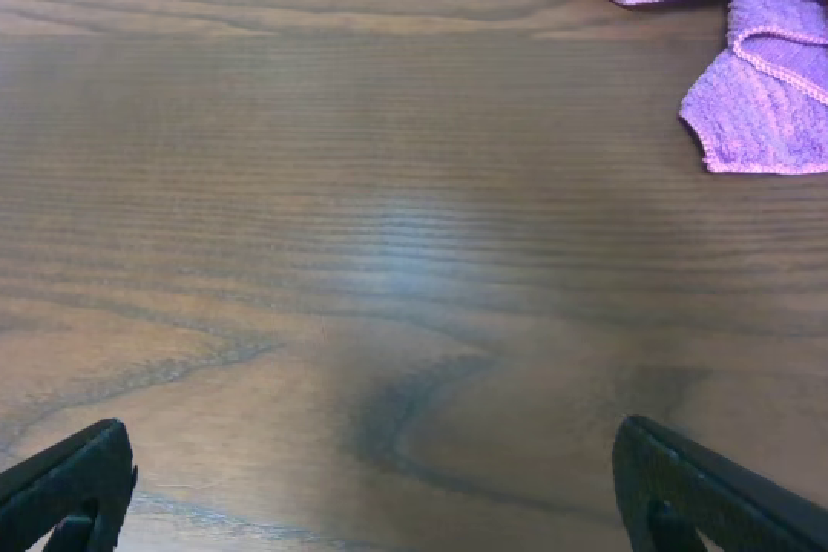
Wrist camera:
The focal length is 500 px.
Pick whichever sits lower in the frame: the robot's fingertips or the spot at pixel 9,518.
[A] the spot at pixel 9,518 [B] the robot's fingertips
[A]
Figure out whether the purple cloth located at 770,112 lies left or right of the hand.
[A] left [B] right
[B]
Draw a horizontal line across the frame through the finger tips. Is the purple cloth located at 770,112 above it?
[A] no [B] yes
[B]
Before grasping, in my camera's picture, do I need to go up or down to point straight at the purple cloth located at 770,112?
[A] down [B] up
[B]
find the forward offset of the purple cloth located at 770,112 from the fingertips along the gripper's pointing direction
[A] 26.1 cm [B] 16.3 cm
[B]
